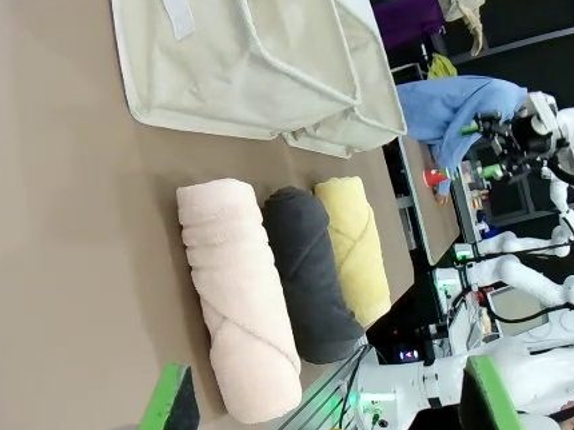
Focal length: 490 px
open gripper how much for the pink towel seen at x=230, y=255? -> Probably around 7.2 centimetres.
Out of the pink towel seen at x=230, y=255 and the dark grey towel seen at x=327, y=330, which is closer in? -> The pink towel is closest.
